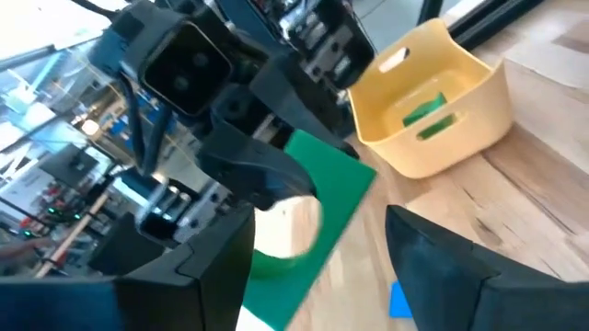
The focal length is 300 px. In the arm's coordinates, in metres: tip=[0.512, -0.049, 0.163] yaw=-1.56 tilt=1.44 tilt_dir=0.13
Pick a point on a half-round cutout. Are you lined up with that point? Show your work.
Half-round cutout: pixel (287, 229)
Where the gripper would land, going straight down: (324, 220)
Gap right in the image ≈ -0.165 m
Gap up in the image ≈ 0.249 m, after correcting for the viewing angle (in raw pixels, the point is below the landing spot)
Image right, in the arm's axes = (cos(yaw), sin(yaw)) = (cos(-1.56), sin(-1.56)) = (0.011, -1.000)
Image up, in the arm's axes = (-sin(yaw), cos(yaw)) = (1.000, 0.011)
Move = gap right · image right + gap up · image up = -0.165 · (0.011, -1.000) + 0.249 · (1.000, 0.011) = (0.247, 0.168) m
Target = tip + move = (0.512, -0.049) + (0.247, 0.168) = (0.759, 0.119) m
Distance to move = √(0.247² + 0.168²) = 0.299 m
Lined up (within 0.02 m)? 0.299 ≥ 0.02, so no
